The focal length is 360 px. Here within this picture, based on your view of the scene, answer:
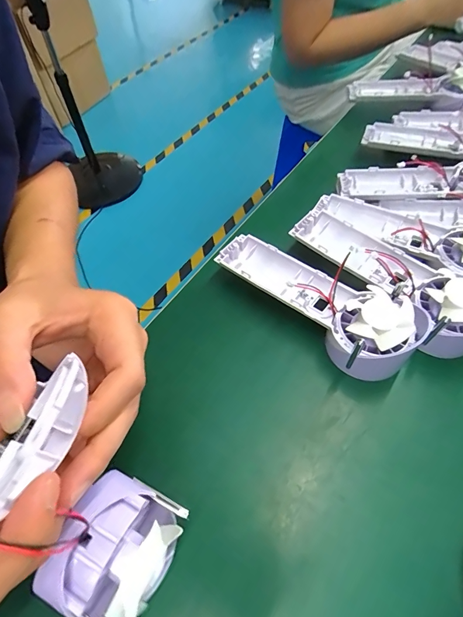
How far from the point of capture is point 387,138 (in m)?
0.415

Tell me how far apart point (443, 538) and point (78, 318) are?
0.261m

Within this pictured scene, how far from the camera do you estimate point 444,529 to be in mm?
230

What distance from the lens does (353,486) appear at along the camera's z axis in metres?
0.235

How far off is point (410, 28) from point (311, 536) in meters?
1.055

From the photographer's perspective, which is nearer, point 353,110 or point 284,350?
point 284,350

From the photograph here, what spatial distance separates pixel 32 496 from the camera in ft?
0.432

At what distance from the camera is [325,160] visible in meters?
0.490

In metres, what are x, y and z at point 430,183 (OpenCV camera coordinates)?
(0.205, -0.129, 0.366)

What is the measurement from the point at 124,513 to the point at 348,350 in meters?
0.175

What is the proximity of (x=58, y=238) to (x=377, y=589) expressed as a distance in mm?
330

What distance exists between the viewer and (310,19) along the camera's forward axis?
23.70 inches

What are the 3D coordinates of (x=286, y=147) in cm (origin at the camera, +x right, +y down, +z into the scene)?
(16.4, -47.7, 105.5)

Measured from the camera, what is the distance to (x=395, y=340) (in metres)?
0.248

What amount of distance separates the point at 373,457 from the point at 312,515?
0.191 feet

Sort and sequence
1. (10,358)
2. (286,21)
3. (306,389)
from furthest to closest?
(286,21), (306,389), (10,358)

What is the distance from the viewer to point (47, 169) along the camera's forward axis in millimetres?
347

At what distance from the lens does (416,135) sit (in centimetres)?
41.8

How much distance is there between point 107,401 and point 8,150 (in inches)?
8.79

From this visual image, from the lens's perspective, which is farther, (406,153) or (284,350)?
(406,153)

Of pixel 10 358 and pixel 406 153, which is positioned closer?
pixel 10 358

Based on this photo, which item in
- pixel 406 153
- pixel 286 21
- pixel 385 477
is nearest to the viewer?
pixel 385 477

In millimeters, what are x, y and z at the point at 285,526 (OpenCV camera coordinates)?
(34, 137, 224)
